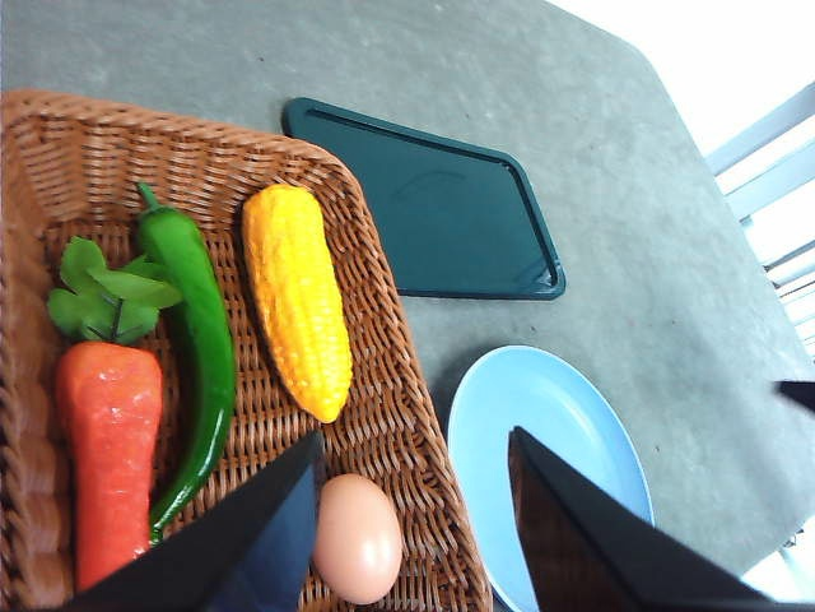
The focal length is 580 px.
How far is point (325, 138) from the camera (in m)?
0.46
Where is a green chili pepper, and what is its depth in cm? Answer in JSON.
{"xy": [198, 346], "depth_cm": 27.9}
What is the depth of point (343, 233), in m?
0.36
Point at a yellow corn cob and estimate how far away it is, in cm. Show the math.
Pixel: (299, 300)
Endpoints: (272, 185), (326, 422)
Size in pixels = √((326 - 272)² + (422 - 185)²) = 243 px
Real size ≈ 13.7 cm
Depth = focal length · real size / size in pixels = 580 · 13.7 / 243 = 32.7 cm
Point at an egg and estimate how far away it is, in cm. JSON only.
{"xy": [358, 539], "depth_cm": 27.2}
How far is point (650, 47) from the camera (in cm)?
109.9
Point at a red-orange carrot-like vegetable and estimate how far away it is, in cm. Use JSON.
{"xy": [110, 446], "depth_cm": 23.2}
